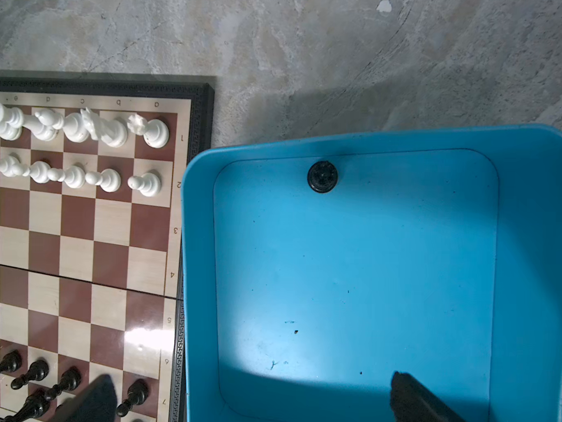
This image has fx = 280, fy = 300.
Q1. Would the blue tray at <411, 271> mostly fit inside a crop of the image's right half?
A1. yes

Q2. If the camera panned left, would the chessboard at <44, 268>'s distance from the centre of the view grow?
A2. no

